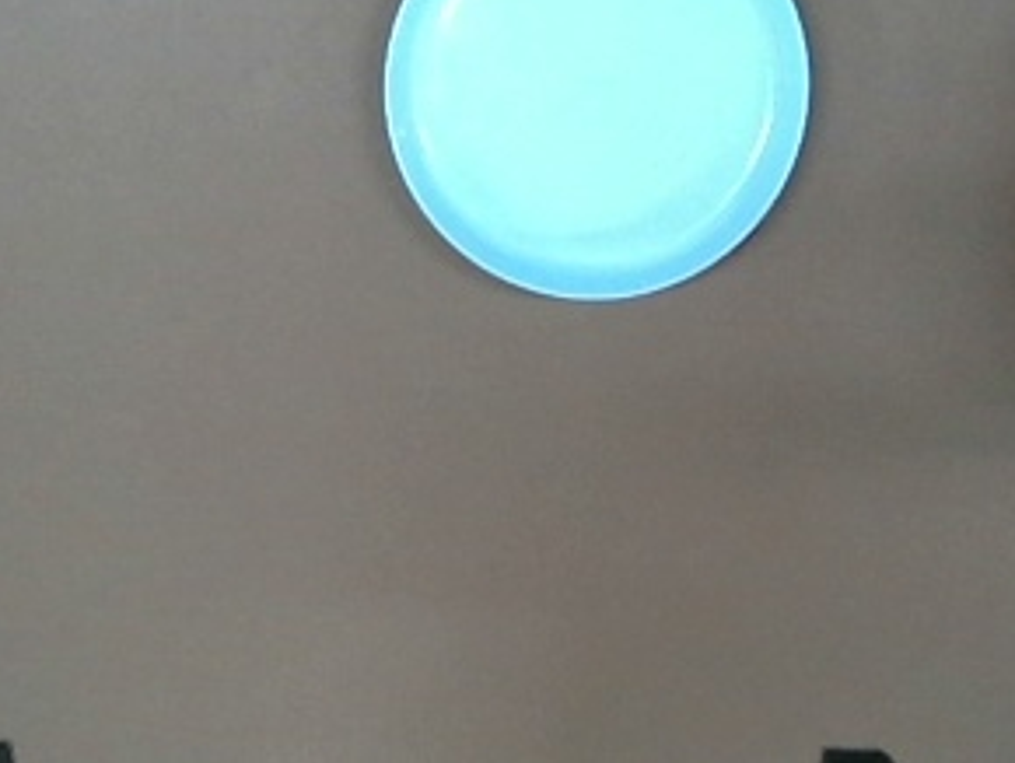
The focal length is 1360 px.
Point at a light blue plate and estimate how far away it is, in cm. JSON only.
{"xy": [596, 50], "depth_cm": 60.1}
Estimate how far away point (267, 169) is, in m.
0.63
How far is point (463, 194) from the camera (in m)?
0.61
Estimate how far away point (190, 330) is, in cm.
64.4
